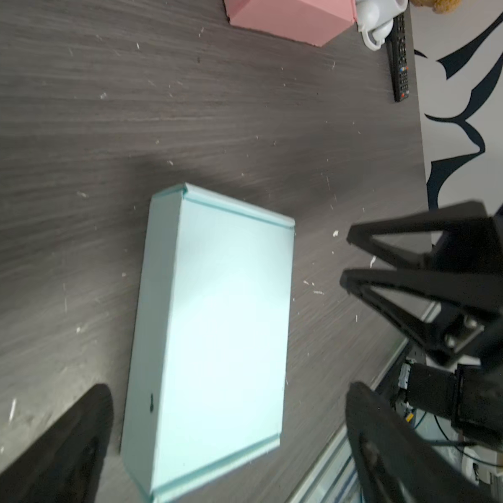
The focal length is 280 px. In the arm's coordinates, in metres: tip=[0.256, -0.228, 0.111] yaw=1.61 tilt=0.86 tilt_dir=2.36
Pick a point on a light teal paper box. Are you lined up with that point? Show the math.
Light teal paper box: at (203, 420)
Spot straight below the gripper: (118, 342)
Offset right in the picture ≈ 0.031 m
Offset up in the picture ≈ -0.036 m
Picture right, in the arm's axes = (cos(yaw), sin(yaw)) = (cos(1.61), sin(1.61)) = (-0.039, 0.999)
Picture up, in the arm's axes = (-sin(yaw), cos(yaw)) = (-0.999, -0.039)
Move = offset right · picture right + offset up · picture up = 0.031 · (-0.039, 0.999) + (-0.036) · (-0.999, -0.039) = (0.035, 0.032) m
New position = tip + move = (0.256, -0.228) + (0.035, 0.032) = (0.291, -0.196) m
Length of the move = √(0.035² + 0.032²) = 0.047 m
Lined up (within 0.02 m)? 0.047 ≥ 0.02, so no
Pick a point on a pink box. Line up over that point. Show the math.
Pink box: at (309, 22)
Spot straight below the gripper: (118, 342)
Offset right in the picture ≈ 0.159 m
Offset up in the picture ≈ 0.255 m
Picture right, in the arm's axes = (cos(yaw), sin(yaw)) = (cos(1.61), sin(1.61)) = (-0.039, 0.999)
Picture up, in the arm's axes = (-sin(yaw), cos(yaw)) = (-0.999, -0.039)
Move = offset right · picture right + offset up · picture up = 0.159 · (-0.039, 0.999) + 0.255 · (-0.999, -0.039) = (-0.261, 0.149) m
New position = tip + move = (0.256, -0.228) + (-0.261, 0.149) = (-0.005, -0.079) m
Length of the move = √((-0.261)² + 0.149²) = 0.301 m
Already lined up (within 0.02 m)? 0.301 ≥ 0.02, so no
